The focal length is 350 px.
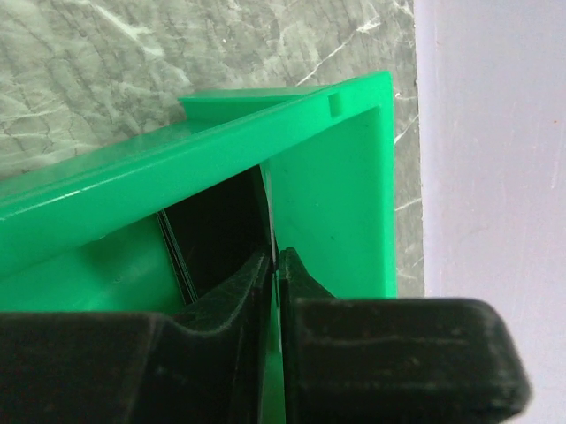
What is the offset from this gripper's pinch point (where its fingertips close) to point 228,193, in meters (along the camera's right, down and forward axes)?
(-0.025, -0.024, 0.012)

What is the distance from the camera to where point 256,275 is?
110mm

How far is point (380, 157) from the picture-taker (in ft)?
0.41

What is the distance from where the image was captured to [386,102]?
11.9 centimetres

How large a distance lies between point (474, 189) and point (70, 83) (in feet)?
1.19

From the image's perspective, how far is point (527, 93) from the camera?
0.29m

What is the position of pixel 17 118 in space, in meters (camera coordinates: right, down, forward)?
(-0.087, -0.029, 0.109)

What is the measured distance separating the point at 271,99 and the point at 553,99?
11.12 inches

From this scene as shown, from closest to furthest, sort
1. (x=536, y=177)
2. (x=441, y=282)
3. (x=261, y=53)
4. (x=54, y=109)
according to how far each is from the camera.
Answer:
1. (x=54, y=109)
2. (x=261, y=53)
3. (x=536, y=177)
4. (x=441, y=282)

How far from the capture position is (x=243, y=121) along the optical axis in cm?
8.1

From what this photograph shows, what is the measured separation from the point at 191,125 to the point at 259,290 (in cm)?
7.1

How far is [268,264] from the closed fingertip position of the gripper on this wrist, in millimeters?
17

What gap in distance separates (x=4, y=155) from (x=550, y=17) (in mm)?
341

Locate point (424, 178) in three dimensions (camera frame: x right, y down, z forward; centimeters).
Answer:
(14.8, -3.4, 37.8)

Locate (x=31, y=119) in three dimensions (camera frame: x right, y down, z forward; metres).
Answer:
(-0.084, -0.029, 0.112)

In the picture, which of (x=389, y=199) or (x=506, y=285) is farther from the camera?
(x=506, y=285)

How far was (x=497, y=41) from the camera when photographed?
282 mm

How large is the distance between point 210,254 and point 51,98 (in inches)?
3.38

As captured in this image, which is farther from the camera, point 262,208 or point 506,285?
point 506,285

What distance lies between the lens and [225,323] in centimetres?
6.8

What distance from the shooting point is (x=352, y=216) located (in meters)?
0.15

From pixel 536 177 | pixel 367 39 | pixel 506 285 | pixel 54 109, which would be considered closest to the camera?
pixel 54 109

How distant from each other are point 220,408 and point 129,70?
123mm

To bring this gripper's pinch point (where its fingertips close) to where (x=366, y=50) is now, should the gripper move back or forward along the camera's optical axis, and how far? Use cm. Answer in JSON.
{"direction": "forward", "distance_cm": 9.7}

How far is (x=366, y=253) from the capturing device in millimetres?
153

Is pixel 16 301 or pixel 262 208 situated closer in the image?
pixel 16 301

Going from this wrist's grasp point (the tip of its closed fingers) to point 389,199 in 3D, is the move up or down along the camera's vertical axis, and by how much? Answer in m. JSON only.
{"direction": "up", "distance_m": 0.021}
